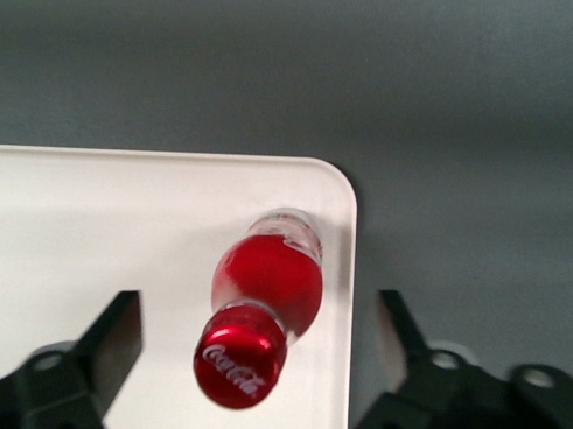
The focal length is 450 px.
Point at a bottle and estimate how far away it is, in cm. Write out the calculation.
Position in the image: (267, 282)
Edges: (211, 296), (312, 320)
Size in the image = √((312 - 211)² + (320 - 296)²) = 104 px
Physical size ≈ 4.8 cm
Depth = focal length × physical size / size in the image = 450 × 4.8 / 104 = 20.8 cm
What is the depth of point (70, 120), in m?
0.332
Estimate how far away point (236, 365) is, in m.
0.149
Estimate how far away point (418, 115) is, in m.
0.320
